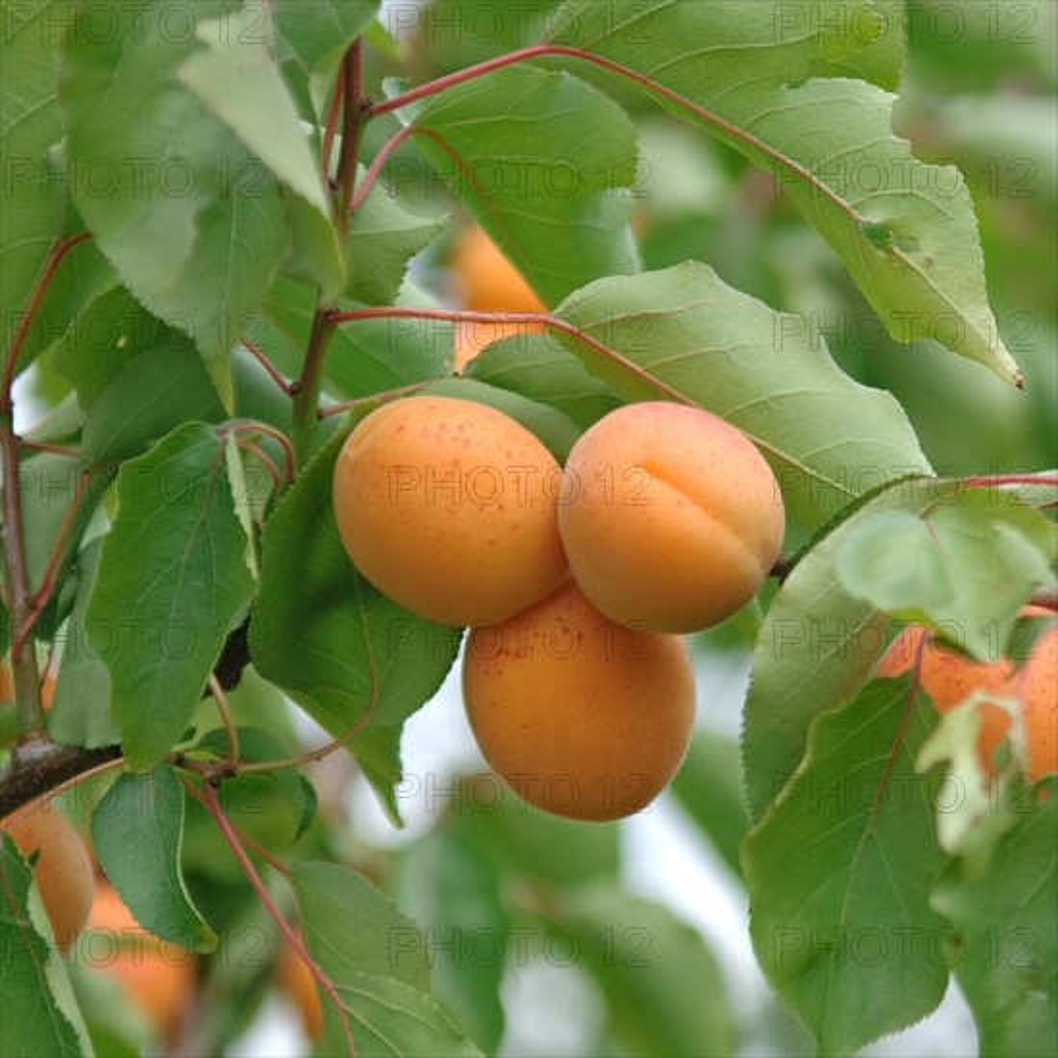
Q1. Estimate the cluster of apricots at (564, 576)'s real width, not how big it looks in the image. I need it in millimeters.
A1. 80 millimeters

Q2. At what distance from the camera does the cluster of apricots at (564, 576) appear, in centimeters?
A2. 59.0 centimeters

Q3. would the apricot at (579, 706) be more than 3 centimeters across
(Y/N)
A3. Y

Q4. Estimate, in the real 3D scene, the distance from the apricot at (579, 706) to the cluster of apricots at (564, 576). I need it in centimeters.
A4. 2.5 centimeters

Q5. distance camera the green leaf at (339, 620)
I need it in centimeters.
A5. 61.8 centimeters

